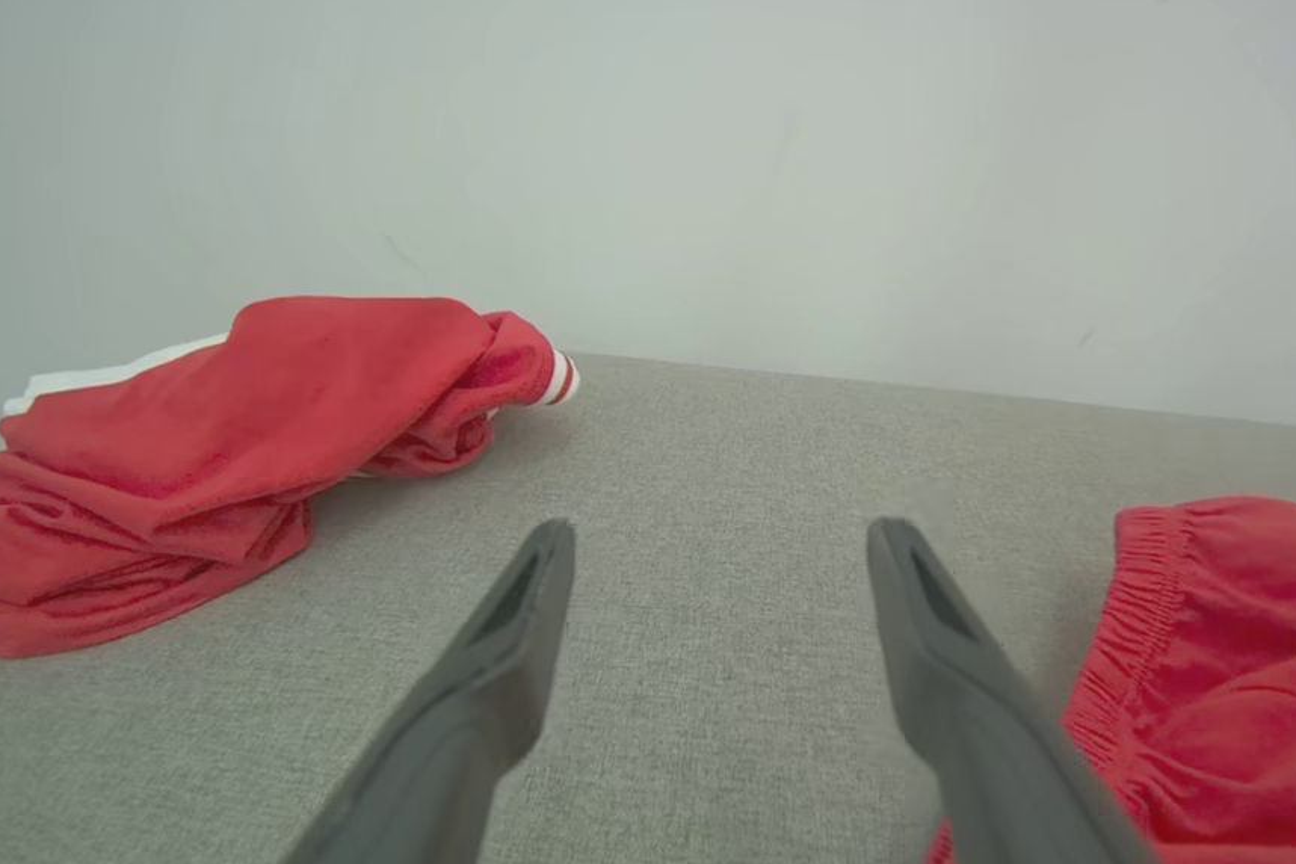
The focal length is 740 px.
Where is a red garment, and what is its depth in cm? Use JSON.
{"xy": [138, 502], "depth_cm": 23.3}
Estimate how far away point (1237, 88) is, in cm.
51.4
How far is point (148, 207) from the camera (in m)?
0.60
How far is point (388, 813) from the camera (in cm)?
6.5
